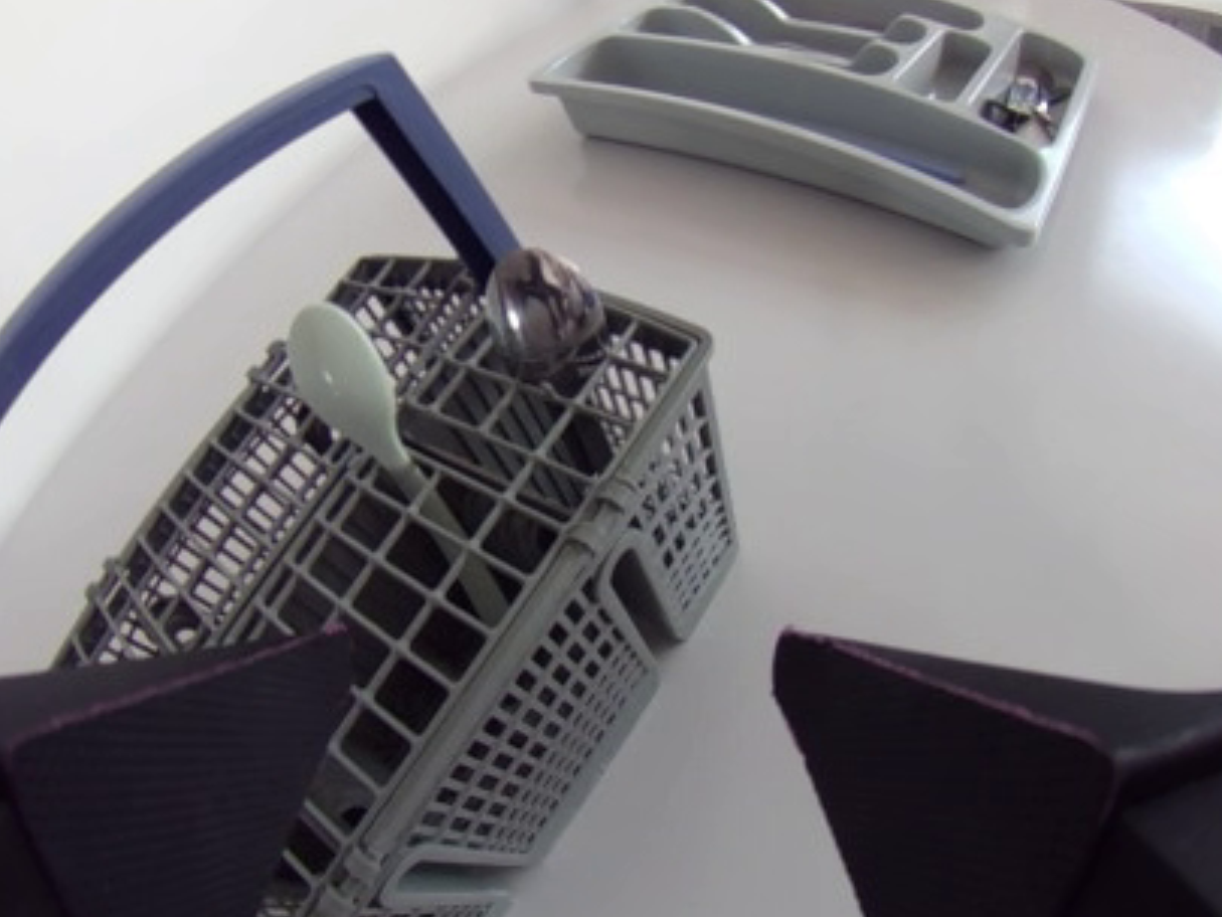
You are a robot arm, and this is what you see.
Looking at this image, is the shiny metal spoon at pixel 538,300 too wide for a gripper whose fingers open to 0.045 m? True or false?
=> false
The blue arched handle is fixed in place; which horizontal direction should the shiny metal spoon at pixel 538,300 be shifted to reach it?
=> left
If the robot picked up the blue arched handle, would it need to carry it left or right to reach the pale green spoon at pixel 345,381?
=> right
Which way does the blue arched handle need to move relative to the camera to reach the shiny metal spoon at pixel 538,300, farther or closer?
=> farther
